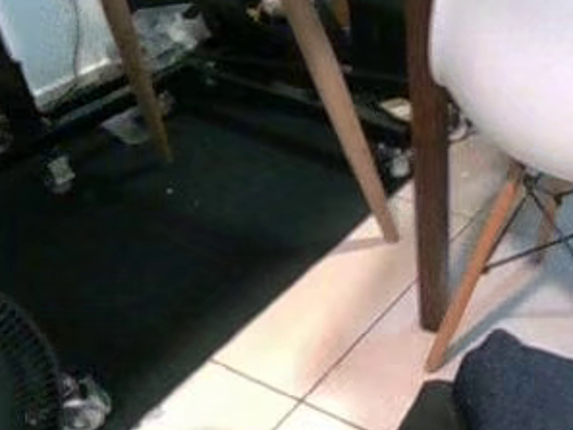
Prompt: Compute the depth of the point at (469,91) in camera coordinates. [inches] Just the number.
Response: 37.6

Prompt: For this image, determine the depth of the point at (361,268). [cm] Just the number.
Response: 147.4

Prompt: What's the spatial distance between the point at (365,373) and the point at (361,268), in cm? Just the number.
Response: 27.0

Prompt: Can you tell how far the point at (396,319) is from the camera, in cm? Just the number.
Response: 134.3

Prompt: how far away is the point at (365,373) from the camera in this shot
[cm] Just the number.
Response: 125.2

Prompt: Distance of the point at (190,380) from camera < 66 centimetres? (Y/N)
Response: N.

